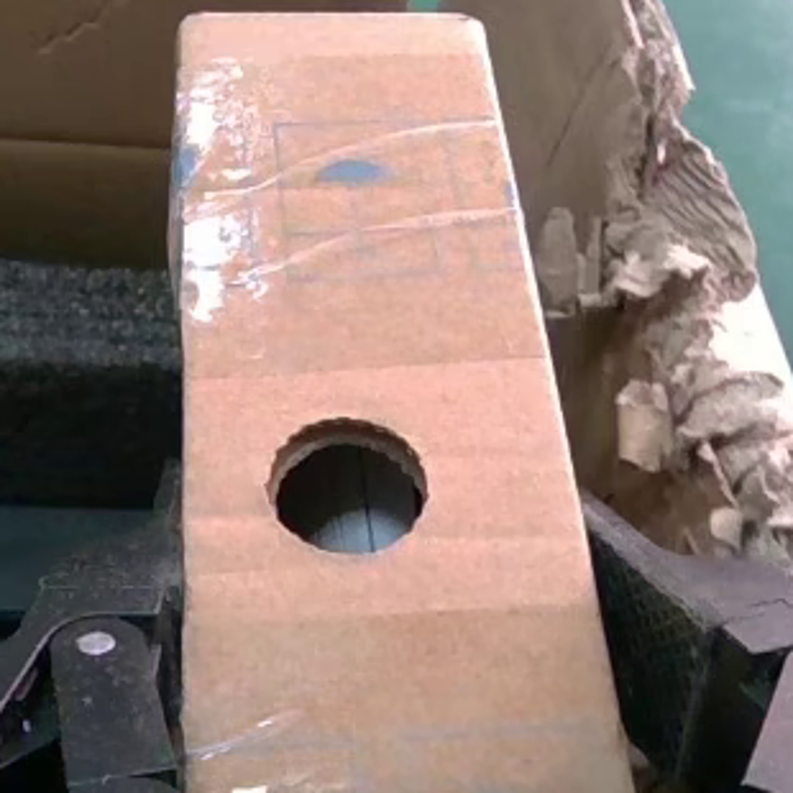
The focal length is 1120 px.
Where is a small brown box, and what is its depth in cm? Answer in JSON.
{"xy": [374, 707], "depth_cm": 12.2}
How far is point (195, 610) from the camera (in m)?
0.126
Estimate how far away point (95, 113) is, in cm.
36.1
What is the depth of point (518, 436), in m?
0.138
